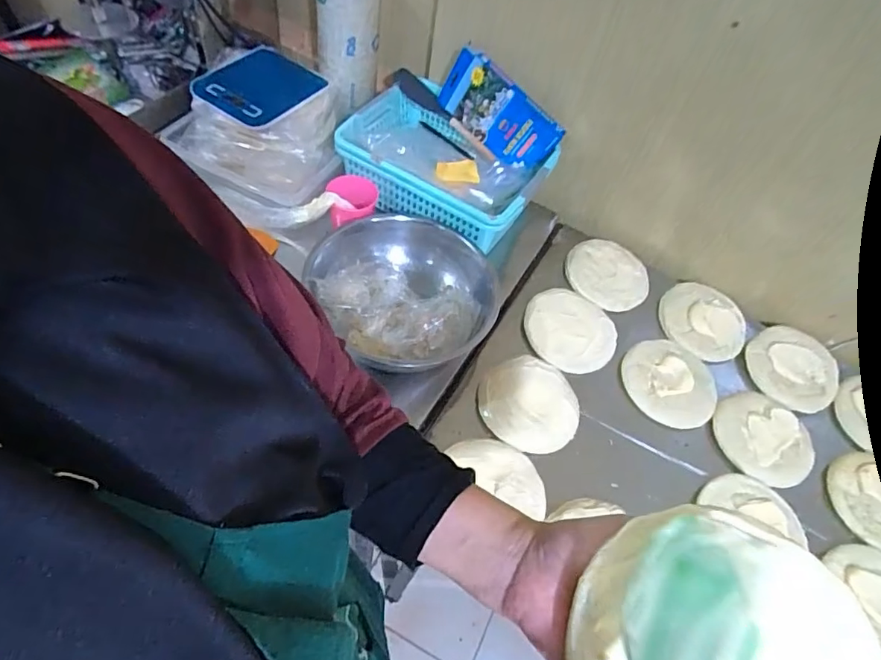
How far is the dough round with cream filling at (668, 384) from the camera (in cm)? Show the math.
Endpoints: (622, 384), (715, 384)
Physical span ≈ 14.2 cm
Apparent span = 715 - 622 = 93 px
Focal length ≈ 520 px
Depth = focal length · physical span / apparent span = 520 · 14.2 / 93 = 79.4 cm
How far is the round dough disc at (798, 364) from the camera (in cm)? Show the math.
Endpoints: (748, 342), (836, 395)
Physical span ≈ 16.6 cm
Apparent span = √((836 - 748)² + (395 - 342)²) = 103 px
Depth = focal length · physical span / apparent span = 520 · 16.6 / 103 = 83.8 cm
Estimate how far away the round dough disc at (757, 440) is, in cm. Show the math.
Endpoints: (715, 412), (813, 468)
Physical span ≈ 16.4 cm
Apparent span = √((813 - 715)² + (468 - 412)²) = 113 px
Depth = focal length · physical span / apparent span = 520 · 16.4 / 113 = 75.5 cm
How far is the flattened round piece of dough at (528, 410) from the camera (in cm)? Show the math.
Endpoints: (477, 404), (579, 404)
Physical span ≈ 14.6 cm
Apparent span = 579 - 477 = 102 px
Depth = focal length · physical span / apparent span = 520 · 14.6 / 102 = 74.4 cm
